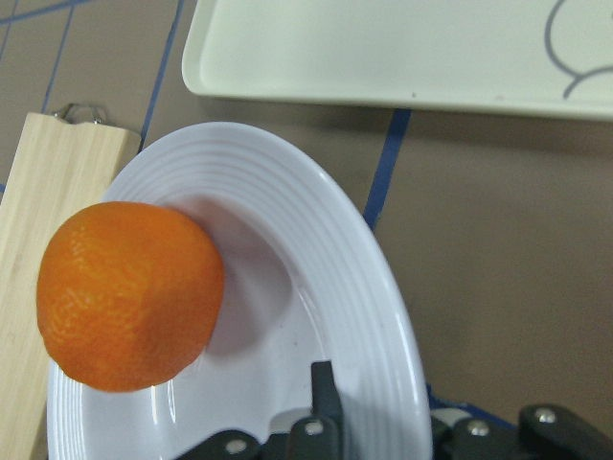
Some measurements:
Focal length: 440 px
Depth of the point at column 112, row 259 from the viewer, in centimetres? Answer in JSON. -> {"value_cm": 16}
please estimate depth for the point at column 564, row 17
In centimetres, please. Answer in JSON. -> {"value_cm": 18}
Checking: how far is the point at column 193, row 371 from my camera right now, in centimetres? Answer in JSON. -> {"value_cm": 22}
Under 10 centimetres from the camera, the point at column 142, row 372? Answer in JSON. -> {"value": false}
The point at column 353, row 385 — depth, in centimetres? Answer in JSON. -> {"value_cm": 12}
What's the distance from my viewpoint to the point at column 164, row 90, in centimetres? Answer in JSON. -> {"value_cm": 37}
